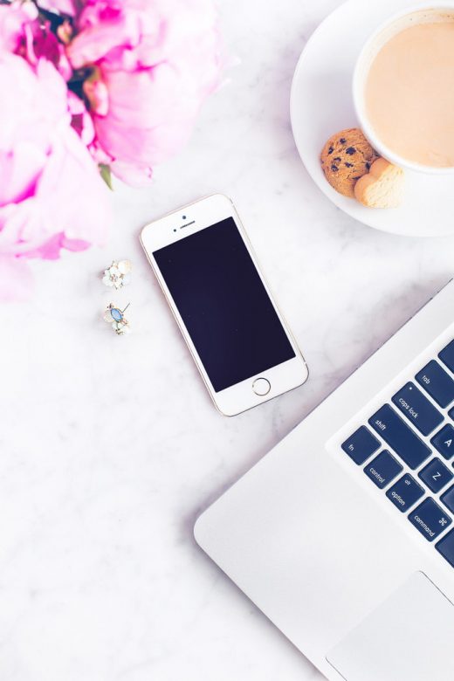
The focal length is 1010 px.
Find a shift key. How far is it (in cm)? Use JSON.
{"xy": [399, 436], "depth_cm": 57.4}
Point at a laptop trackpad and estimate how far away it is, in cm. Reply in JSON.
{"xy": [402, 638], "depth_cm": 58.1}
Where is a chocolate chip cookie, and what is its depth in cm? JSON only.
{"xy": [347, 160], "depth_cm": 55.9}
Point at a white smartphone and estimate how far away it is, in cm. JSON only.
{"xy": [223, 304], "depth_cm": 61.8}
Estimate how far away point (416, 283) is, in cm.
61.3
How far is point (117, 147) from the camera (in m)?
0.413
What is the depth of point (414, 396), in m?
0.573
